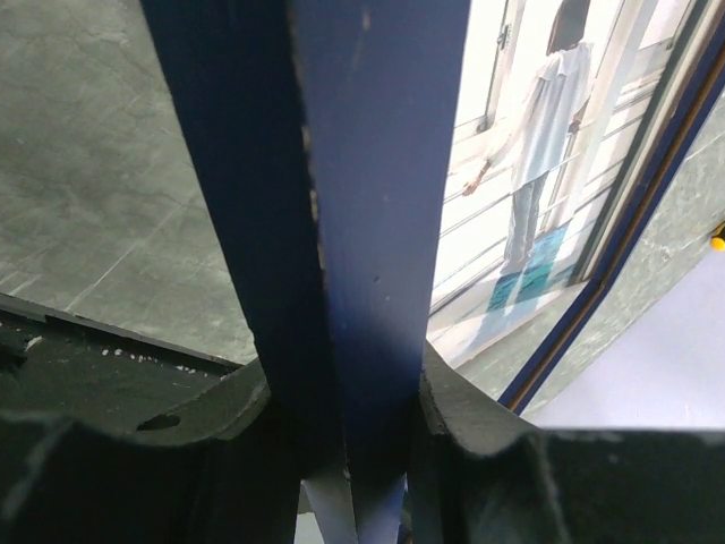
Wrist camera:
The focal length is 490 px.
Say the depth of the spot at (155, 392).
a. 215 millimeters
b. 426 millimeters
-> a
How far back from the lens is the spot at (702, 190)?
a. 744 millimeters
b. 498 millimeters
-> b
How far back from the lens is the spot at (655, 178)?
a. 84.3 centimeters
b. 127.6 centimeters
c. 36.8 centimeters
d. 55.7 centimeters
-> c
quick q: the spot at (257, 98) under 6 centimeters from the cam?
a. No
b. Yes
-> b
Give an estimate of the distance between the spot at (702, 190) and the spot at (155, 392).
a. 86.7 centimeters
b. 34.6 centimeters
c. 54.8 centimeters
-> c
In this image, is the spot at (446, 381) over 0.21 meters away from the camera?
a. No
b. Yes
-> a
